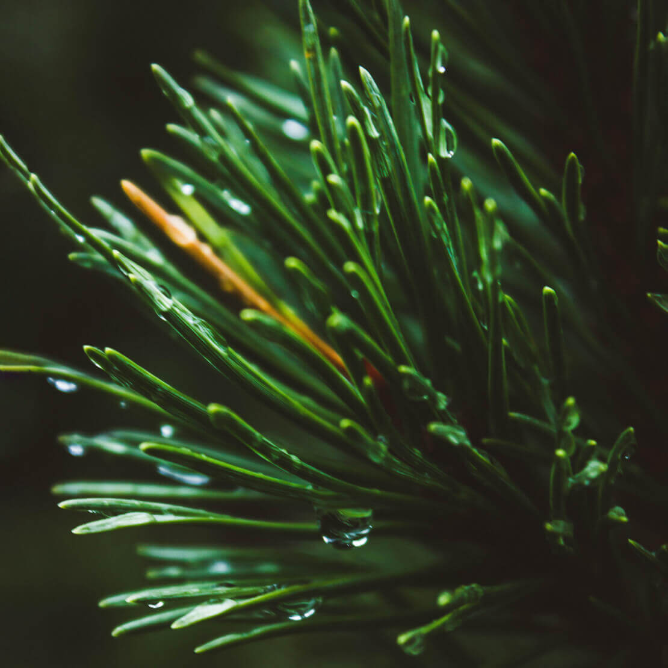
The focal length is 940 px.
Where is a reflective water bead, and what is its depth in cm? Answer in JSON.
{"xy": [345, 526], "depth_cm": 6.1}
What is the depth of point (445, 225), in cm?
6.0
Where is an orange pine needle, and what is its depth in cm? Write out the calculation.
Position in the image: (221, 268)
Opposite edges: (121, 184), (345, 371)
Size in pixels = √((345 - 121)² + (371 - 184)²) = 292 px
Real size ≈ 2.2 cm
Depth = focal length × real size / size in pixels = 940 × 2.2 / 292 = 7.1 cm
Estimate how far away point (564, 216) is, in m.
0.061
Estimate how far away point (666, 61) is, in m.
0.063
